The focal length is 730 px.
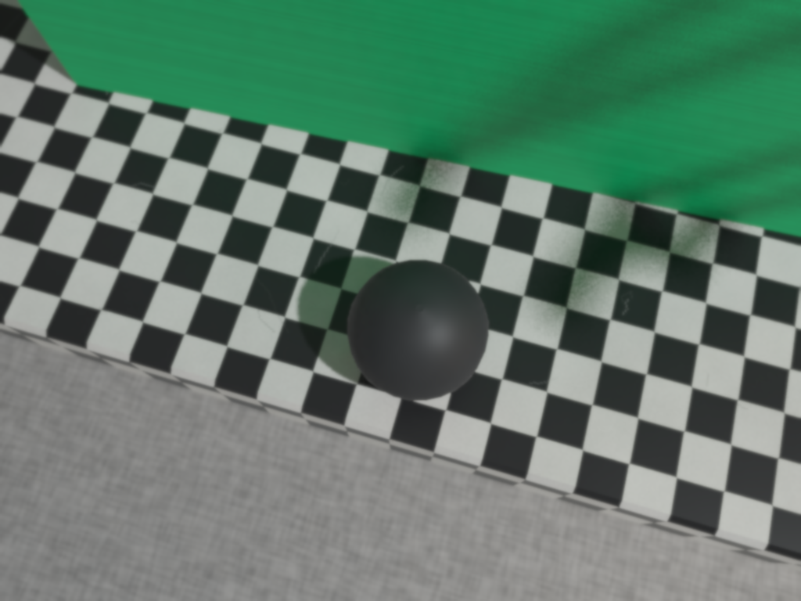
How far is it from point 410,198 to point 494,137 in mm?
35

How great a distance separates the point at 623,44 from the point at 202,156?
143 millimetres

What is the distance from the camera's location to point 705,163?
21.6 centimetres

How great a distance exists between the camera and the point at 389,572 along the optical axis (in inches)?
36.12

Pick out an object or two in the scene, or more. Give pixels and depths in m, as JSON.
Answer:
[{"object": "ball", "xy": [418, 329], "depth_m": 0.191}]

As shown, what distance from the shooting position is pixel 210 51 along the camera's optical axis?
222 mm

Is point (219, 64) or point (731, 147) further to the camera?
point (219, 64)

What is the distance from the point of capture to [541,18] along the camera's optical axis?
176 millimetres

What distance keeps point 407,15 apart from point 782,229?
0.14 m

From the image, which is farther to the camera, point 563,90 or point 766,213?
point 766,213

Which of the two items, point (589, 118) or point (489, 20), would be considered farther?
point (589, 118)

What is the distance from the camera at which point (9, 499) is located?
37.14 inches

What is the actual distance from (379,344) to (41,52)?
0.17 m

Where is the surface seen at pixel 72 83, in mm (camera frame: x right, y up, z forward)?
(-116, 77, 260)

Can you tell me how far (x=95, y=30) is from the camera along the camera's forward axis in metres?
0.23

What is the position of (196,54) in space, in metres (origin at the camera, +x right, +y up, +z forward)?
(-0.062, 0.075, 0.225)

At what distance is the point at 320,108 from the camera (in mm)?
237

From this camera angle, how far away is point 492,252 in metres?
0.24
